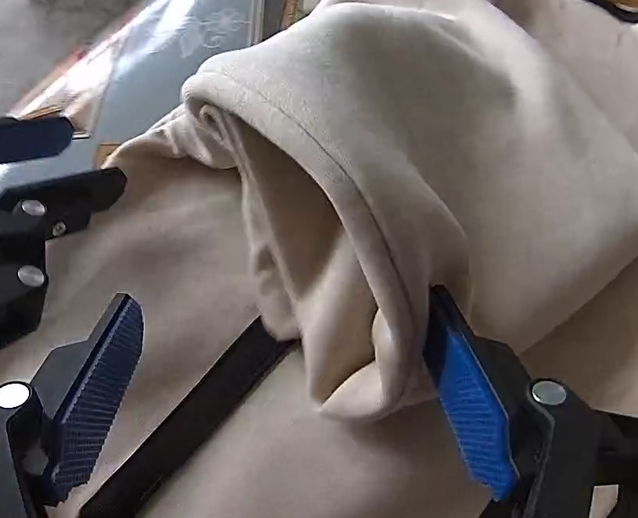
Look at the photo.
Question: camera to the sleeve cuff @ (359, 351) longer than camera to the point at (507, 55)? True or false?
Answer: false

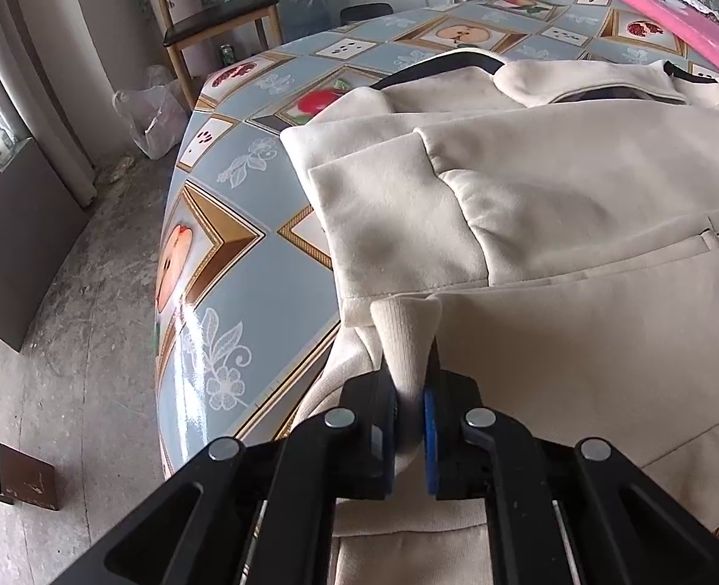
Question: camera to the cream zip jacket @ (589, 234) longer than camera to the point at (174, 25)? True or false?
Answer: false

